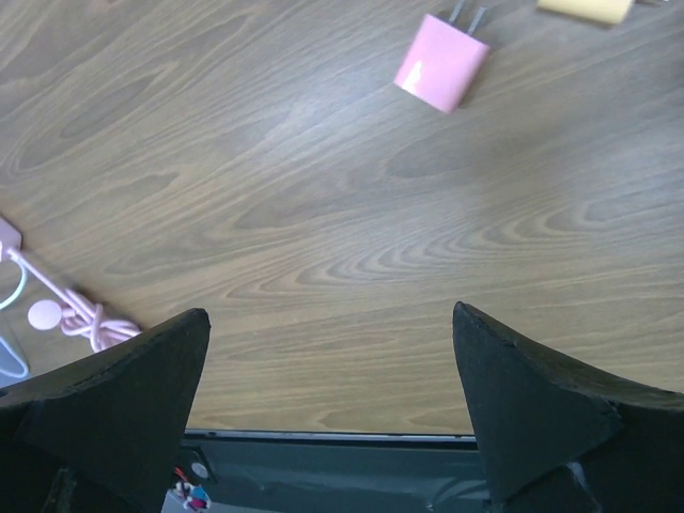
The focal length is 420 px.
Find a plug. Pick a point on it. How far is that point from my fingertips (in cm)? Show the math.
Where the fingertips would meet: at (329, 314), depth: about 14.9 cm
Plug: at (445, 58), depth: about 23.7 cm
Ahead = object depth - fingertip depth = 23.7 - 14.9 = 8.8 cm
Right of the fingertips: about 6.2 cm
Down from the fingertips: about -13.3 cm
Distance = sqrt(ahead^2 + right^2 + down^2) = sqrt(8.8^2 + 6.2^2 + (-13.3)^2) = 17.1 cm
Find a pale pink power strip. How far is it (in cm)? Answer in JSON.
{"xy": [81, 317], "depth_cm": 52.3}
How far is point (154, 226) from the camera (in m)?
0.433
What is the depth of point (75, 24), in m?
0.360
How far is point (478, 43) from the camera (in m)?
0.229
